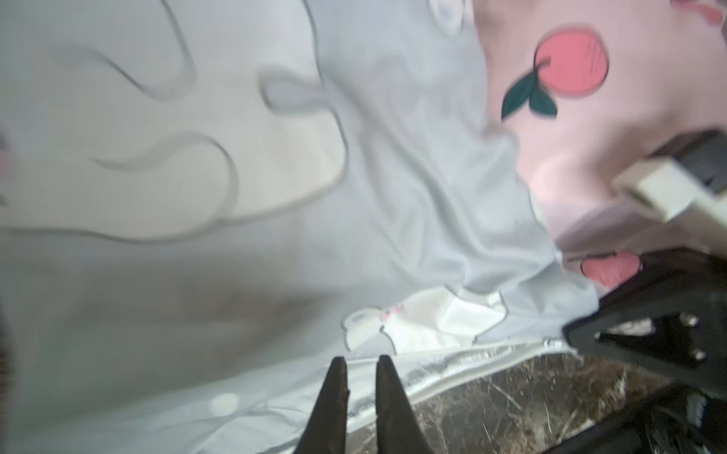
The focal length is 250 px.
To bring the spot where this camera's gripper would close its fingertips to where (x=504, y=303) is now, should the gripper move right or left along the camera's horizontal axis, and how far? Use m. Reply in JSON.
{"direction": "right", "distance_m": 0.092}

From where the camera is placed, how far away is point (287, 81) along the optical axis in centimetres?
10.5

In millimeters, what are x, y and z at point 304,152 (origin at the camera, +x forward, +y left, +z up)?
(110, 25, 29)

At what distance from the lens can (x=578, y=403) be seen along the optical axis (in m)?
0.281

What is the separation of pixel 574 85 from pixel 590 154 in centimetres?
4.7

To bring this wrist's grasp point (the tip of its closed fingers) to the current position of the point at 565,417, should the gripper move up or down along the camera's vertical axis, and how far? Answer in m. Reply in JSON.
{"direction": "down", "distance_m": 0.145}

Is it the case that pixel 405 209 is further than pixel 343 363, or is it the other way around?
pixel 405 209

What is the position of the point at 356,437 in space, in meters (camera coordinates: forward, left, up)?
(0.220, 0.004, -0.173)

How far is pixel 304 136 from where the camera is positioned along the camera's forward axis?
10.8cm

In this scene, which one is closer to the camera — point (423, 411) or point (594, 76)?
point (594, 76)

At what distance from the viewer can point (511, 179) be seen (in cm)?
14.1

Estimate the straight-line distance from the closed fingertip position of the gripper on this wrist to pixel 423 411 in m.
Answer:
0.192

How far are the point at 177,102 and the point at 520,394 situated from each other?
1.181 feet

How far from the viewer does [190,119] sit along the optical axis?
10.0 cm

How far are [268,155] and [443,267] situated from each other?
10.2 cm

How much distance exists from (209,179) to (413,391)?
0.239 metres

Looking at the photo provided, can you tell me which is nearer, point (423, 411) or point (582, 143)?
point (582, 143)

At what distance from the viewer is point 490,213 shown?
137 mm

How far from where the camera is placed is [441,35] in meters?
0.121

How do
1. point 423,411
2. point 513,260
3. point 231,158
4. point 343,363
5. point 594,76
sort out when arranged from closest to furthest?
point 343,363
point 231,158
point 513,260
point 594,76
point 423,411

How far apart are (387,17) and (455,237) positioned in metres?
0.100

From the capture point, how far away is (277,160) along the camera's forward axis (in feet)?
0.355

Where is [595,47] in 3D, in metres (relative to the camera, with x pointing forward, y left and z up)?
(0.179, -0.165, 0.117)

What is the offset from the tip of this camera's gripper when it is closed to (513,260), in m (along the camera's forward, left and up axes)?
(0.047, -0.085, 0.032)

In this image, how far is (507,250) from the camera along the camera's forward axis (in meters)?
0.139

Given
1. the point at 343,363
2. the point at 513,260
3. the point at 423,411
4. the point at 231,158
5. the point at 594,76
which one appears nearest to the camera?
the point at 343,363

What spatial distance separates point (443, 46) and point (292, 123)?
0.080m
